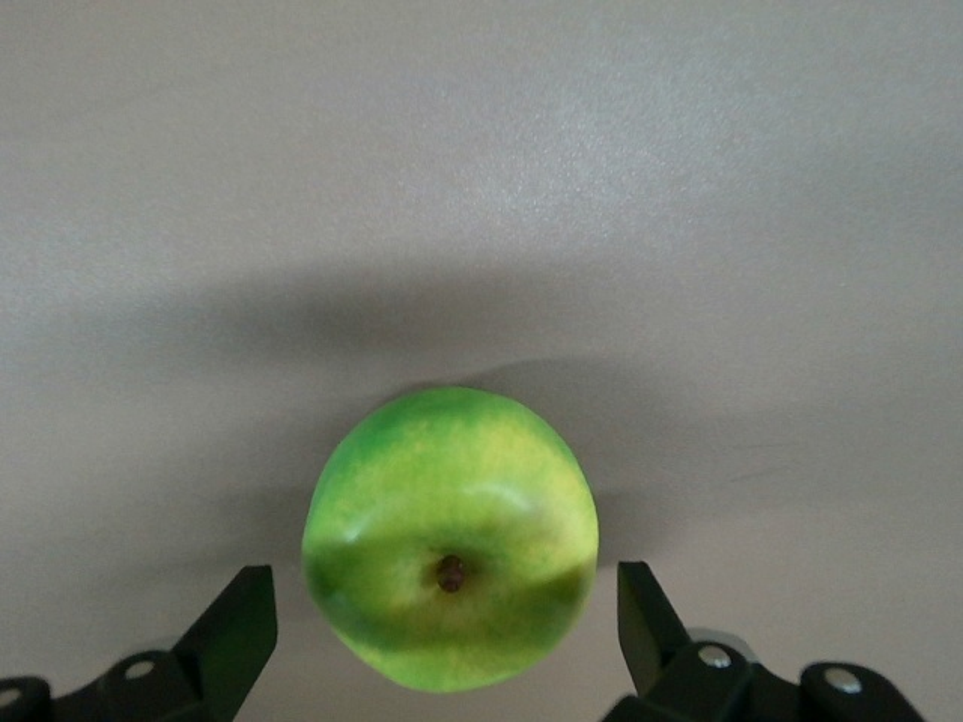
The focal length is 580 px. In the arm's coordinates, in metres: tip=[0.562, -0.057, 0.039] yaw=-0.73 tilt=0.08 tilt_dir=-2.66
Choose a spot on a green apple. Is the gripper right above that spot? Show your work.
Green apple: at (449, 549)
Where the gripper would land: (447, 575)
Error right in the picture ≈ 0.002 m
Error up in the picture ≈ 0.017 m
Picture right, in the arm's axes = (cos(yaw), sin(yaw)) = (cos(-0.73), sin(-0.73)) = (0.745, -0.667)
Picture up, in the arm's axes = (-sin(yaw), cos(yaw)) = (0.667, 0.745)
Move = error right × picture right + error up × picture up = 0.002 × (0.745, -0.667) + 0.017 × (0.667, 0.745) = (0.013, 0.011) m
Goal = tip + move = (0.562, -0.057) + (0.013, 0.011) = (0.575, -0.046) m
Length of the move = √(0.013² + 0.011²) = 0.017 m
Lined up (within 0.02 m)? 0.017 < 0.02, so yes
